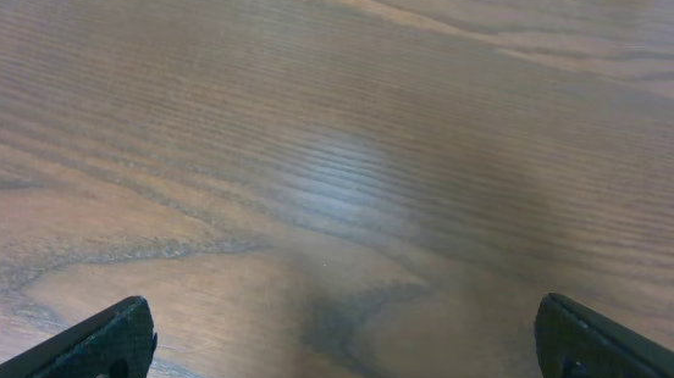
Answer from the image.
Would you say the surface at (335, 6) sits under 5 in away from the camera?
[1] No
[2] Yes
[1]

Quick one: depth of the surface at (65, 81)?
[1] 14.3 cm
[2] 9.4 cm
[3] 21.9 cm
[3]

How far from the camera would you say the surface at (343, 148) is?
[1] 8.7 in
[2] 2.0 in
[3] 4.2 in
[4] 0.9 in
[1]

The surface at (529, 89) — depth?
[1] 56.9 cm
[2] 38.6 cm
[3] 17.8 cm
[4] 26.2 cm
[4]

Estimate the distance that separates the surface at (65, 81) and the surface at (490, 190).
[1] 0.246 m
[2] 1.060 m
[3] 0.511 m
[1]

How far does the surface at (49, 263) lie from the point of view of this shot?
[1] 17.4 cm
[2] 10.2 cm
[1]

